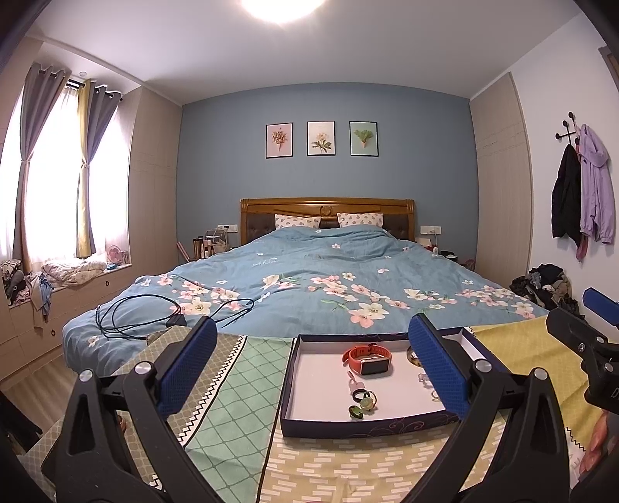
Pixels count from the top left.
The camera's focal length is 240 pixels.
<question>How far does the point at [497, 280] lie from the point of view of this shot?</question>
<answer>~1.85 meters.</answer>
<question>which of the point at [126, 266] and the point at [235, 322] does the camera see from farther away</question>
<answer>The point at [126, 266].</answer>
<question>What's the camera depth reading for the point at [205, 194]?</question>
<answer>~2.54 meters.</answer>
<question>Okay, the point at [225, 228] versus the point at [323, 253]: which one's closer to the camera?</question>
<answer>The point at [323, 253].</answer>
